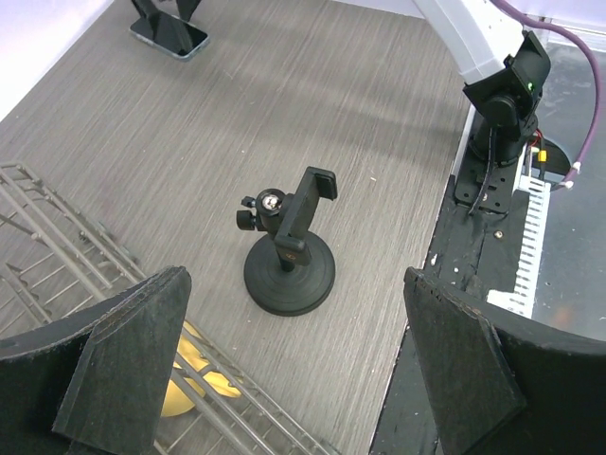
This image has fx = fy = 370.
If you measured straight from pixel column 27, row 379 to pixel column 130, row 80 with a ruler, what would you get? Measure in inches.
26.8 inches
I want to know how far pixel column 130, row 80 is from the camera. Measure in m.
0.629 meters
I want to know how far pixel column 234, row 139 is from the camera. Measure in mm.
559 millimeters
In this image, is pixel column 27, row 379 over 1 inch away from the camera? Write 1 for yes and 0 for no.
1
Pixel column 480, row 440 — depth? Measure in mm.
88 millimeters
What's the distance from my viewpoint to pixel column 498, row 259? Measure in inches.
17.8 inches
